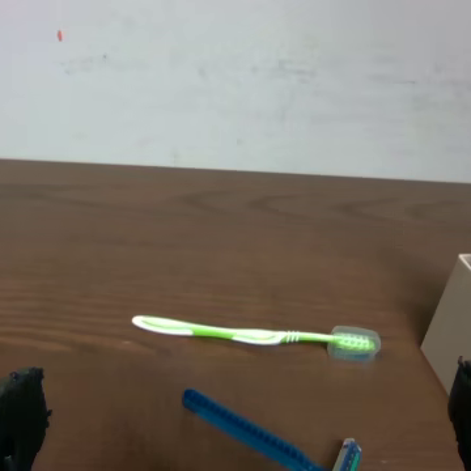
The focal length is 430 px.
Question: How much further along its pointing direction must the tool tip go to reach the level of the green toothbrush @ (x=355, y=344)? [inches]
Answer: 6.9 inches.

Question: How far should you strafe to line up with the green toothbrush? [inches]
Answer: 3.4 inches to the right.

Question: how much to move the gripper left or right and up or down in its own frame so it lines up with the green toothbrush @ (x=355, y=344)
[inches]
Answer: 3.4 inches to the right and 5.4 inches down.

